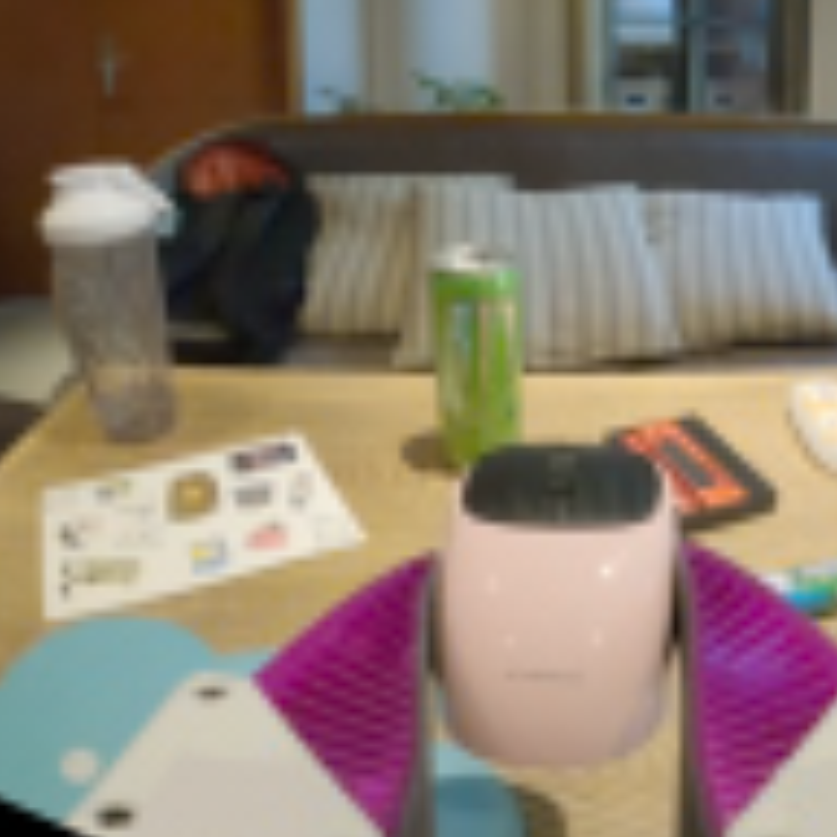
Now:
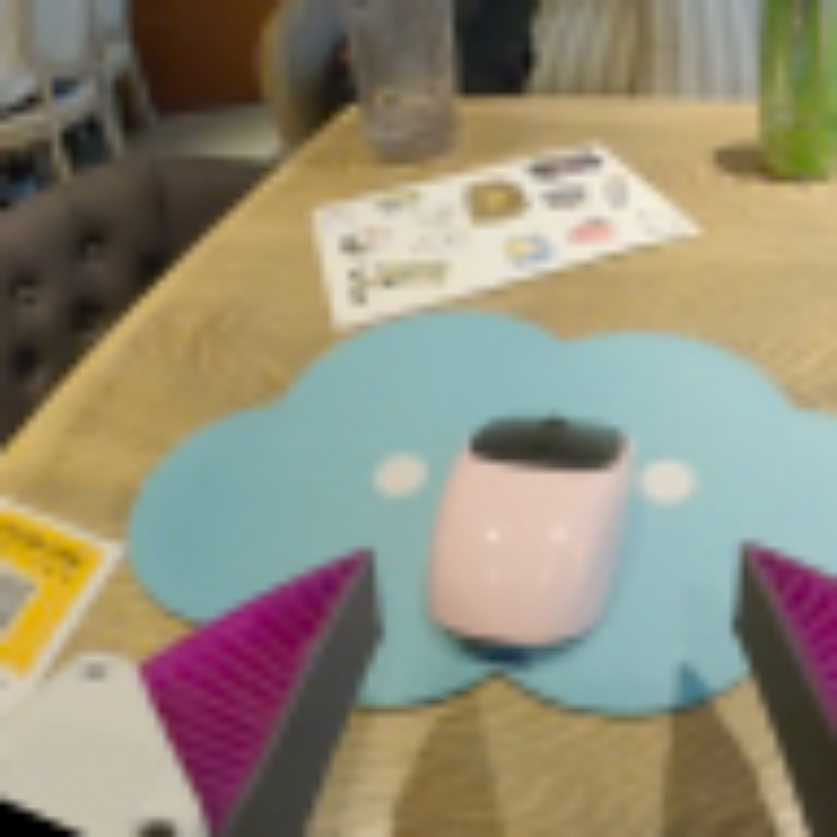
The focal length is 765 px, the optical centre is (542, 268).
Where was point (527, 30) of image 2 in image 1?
[303, 260]
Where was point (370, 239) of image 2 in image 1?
[82, 531]
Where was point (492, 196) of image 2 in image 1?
[191, 490]
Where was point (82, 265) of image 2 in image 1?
out of view
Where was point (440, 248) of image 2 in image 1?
[137, 546]
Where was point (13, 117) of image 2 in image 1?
out of view
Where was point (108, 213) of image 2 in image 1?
out of view
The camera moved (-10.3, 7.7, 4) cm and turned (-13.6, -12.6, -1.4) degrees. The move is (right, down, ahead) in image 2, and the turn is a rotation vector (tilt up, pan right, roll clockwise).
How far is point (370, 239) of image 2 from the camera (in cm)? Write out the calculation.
In image 1: (82, 531)
Lens distortion: too large to triangulate
Depth by eye ≈ 47.1 cm
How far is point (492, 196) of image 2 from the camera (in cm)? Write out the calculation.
In image 1: (191, 490)
Lens distortion: too large to triangulate
Depth by eye ≈ 51.1 cm
